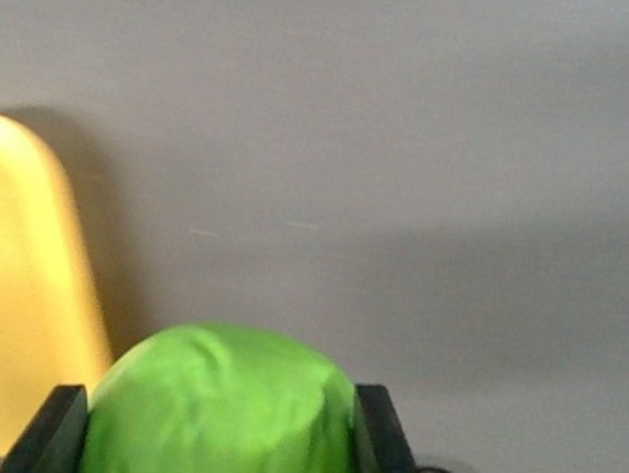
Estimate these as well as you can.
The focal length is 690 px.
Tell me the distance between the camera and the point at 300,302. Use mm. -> 307
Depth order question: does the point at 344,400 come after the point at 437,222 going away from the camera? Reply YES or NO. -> NO
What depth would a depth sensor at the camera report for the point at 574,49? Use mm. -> 278
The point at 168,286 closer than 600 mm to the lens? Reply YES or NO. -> YES
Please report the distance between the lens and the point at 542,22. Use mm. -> 274
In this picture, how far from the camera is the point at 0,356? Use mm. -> 306
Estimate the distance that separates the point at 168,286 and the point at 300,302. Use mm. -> 58
